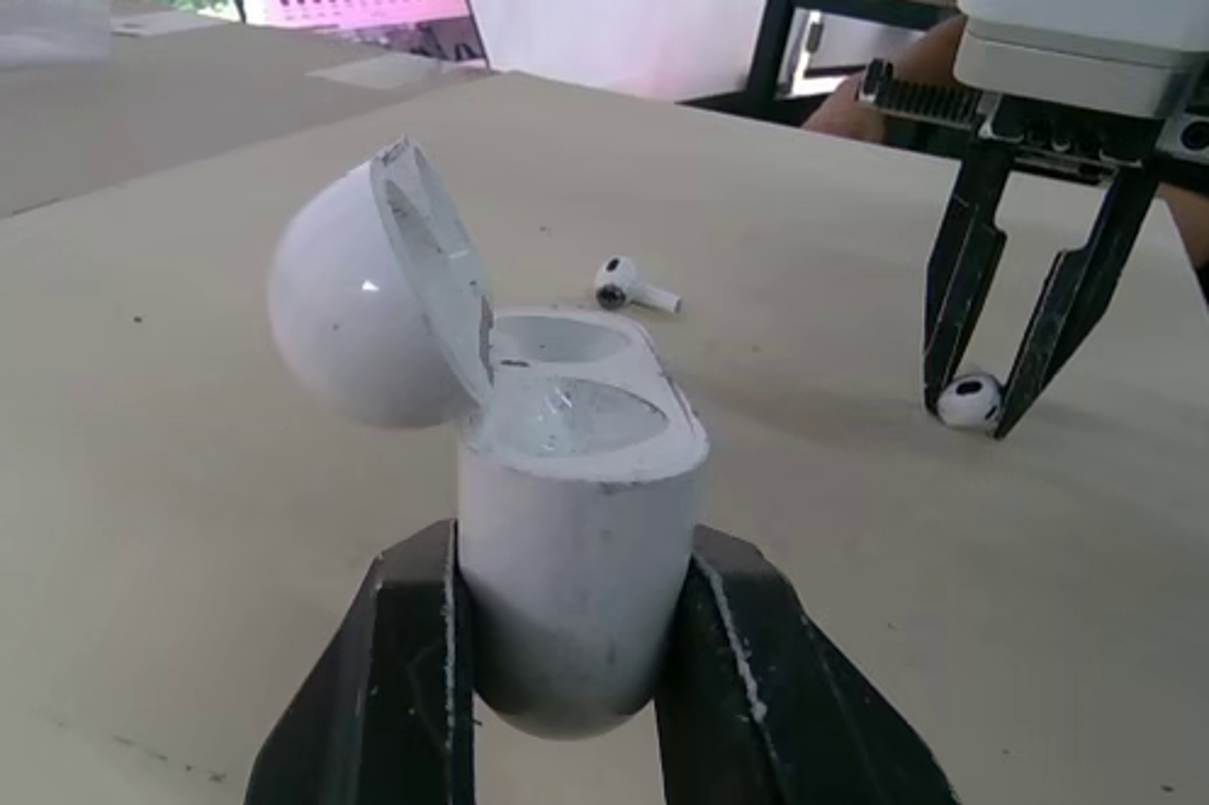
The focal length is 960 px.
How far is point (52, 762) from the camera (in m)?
0.138
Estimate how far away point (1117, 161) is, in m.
0.198
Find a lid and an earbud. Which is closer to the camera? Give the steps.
Lid: pixel (378, 285), depth ~ 6.5 cm
Earbud: pixel (616, 285), depth ~ 30.2 cm
Comparison: 6.5 < 30.2
Answer: lid
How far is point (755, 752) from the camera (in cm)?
6.4
